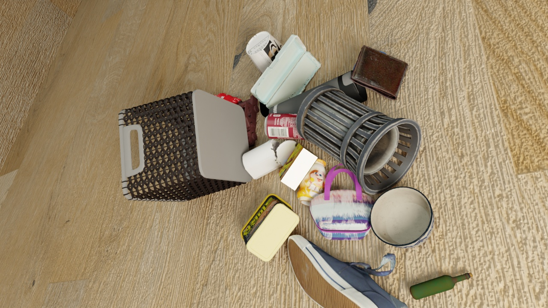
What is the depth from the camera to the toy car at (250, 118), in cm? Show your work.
Opposite edges: (241, 101), (253, 147)
Physical size across the line of sight: about 13.8 cm
Size in the image = sqrt((253 - 241)^2 + (147 - 101)^2) = 48 px
Focal length: about 390 px
Distance = focal length * physical size / size in the image = 390 * 13.8 / 48 = 112.1 cm
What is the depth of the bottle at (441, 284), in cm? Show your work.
Opposite edges: (410, 294), (472, 274)
Physical size across the line of sight: about 11.1 cm
Size in the image = sqrt((472 - 410)^2 + (294 - 274)^2) = 65 px
Distance = focal length * physical size / size in the image = 390 * 11.1 / 65 = 66.6 cm
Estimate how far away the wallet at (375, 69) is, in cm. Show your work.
Opposite edges: (356, 62), (402, 82)
Physical size across the line of sight: about 11.8 cm
Size in the image = sqrt((402 - 356)^2 + (82 - 62)^2) = 50 px
Distance = focal length * physical size / size in the image = 390 * 11.8 / 50 = 92.0 cm
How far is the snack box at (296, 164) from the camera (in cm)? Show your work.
Opposite edges: (308, 150), (285, 184)
Physical size across the line of sight: about 9.7 cm
Size in the image = sqrt((308 - 285)^2 + (184 - 150)^2) = 41 px
Distance = focal length * physical size / size in the image = 390 * 9.7 / 41 = 92.3 cm
